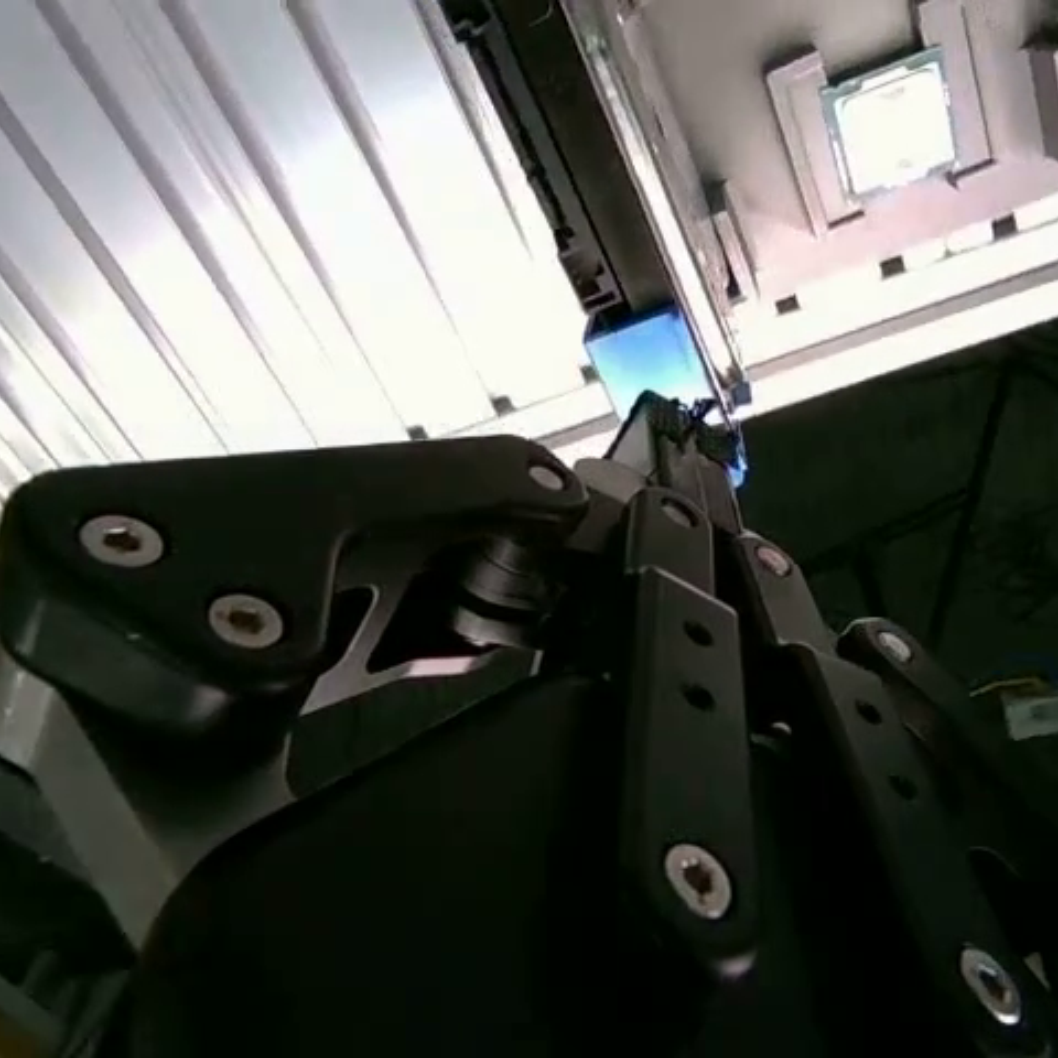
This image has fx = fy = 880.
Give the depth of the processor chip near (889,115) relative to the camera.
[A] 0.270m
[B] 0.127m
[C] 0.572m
[A]
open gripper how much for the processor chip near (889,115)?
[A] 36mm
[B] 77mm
[A]
